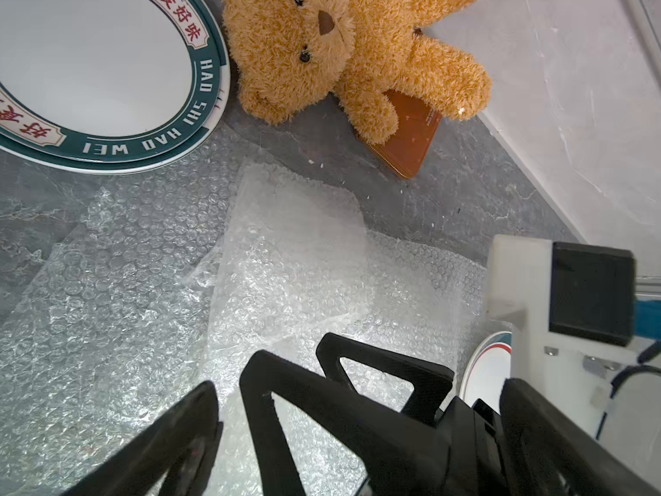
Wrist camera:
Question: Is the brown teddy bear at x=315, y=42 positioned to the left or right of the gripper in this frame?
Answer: Left.

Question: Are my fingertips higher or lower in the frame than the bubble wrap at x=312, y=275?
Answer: Lower.

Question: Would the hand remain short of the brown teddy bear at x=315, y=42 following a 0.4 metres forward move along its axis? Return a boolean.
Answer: False

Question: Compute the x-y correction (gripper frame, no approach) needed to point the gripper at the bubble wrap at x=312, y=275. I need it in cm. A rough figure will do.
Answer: 6 centimetres to the left, 10 centimetres down.

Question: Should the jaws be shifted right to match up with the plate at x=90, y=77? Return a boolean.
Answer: False

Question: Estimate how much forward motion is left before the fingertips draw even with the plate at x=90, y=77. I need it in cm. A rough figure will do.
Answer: About 20 centimetres.

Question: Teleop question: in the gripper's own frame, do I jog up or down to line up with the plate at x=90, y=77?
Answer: Up.

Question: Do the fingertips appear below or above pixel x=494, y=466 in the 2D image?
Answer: Above.

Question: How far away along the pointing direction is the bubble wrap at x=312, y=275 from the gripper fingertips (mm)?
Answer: About 218 millimetres.

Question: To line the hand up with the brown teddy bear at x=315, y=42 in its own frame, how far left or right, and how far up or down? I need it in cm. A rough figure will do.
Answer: 4 centimetres to the left, 12 centimetres up.

